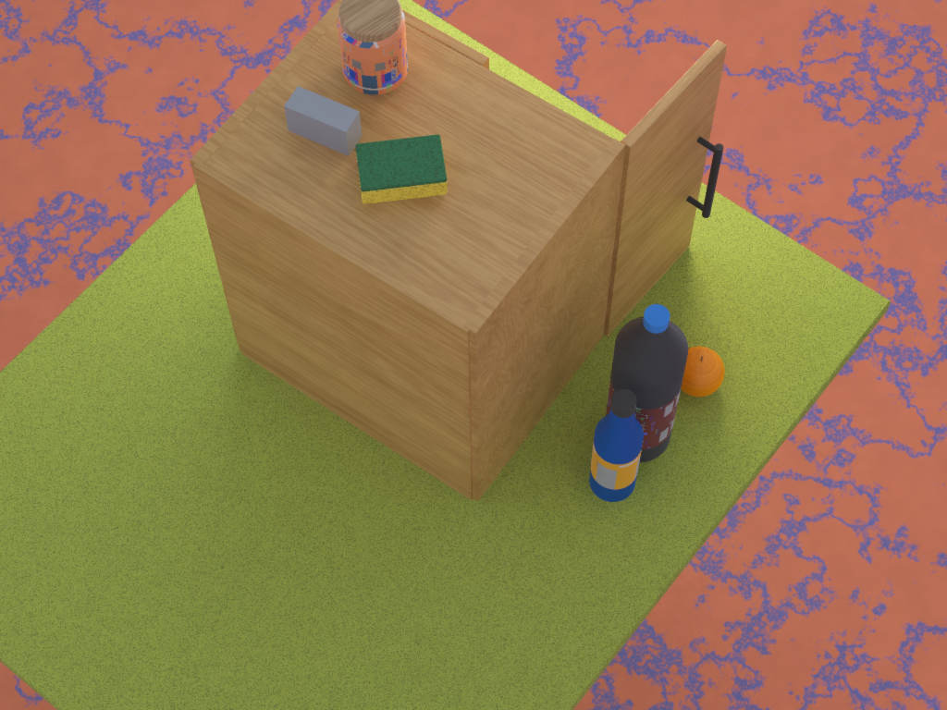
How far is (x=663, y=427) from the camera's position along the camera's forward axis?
2.24 meters

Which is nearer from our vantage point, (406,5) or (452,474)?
(452,474)

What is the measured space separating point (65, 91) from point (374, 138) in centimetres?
175.8

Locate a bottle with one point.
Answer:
(617,449)

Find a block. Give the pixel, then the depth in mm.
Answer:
(323, 120), 1974 mm

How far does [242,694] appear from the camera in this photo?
7.131 feet

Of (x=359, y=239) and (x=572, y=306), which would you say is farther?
(x=572, y=306)

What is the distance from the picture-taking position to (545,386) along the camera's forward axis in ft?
7.48

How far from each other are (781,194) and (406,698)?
1.64 m

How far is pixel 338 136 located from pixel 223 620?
0.64 metres

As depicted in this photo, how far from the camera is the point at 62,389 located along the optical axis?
237.4 cm

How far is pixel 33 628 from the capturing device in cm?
221.6

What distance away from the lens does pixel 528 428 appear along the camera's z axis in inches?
91.30

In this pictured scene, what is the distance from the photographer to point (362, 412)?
2.29m

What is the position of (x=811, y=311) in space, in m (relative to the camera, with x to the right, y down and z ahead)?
(0.460, -0.060, 2.422)

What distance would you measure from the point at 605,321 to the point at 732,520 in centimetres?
88.9

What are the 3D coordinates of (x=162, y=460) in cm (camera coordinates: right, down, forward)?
(-40.6, 13.8, 232.3)

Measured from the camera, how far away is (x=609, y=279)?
2.28 m
